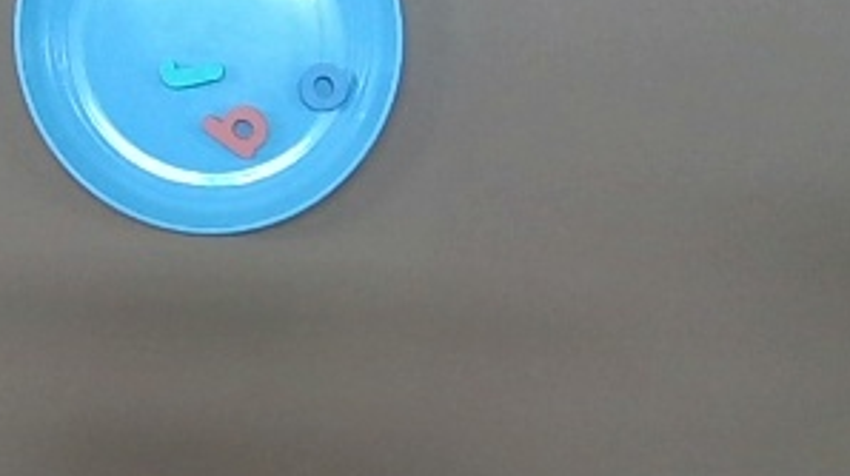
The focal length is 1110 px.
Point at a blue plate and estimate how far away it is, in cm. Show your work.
Pixel: (132, 9)
Edge pixels: (12, 37), (403, 37)
Apparent size = 403 − 12 = 391 px
Real size ≈ 19.9 cm
Depth = focal length × real size / apparent size = 1110 × 19.9 / 391 = 56.5 cm
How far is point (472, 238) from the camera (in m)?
0.61
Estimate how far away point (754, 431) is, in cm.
63.1
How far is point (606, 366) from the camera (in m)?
0.62
